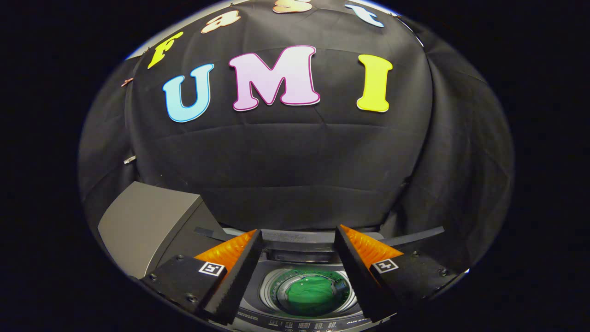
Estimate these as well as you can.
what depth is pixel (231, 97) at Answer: 0.518 m
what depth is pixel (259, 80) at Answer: 0.483 m
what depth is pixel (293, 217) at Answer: 0.899 m
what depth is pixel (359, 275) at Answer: 0.068 m
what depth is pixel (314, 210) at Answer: 0.857 m
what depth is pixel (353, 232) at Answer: 0.129 m
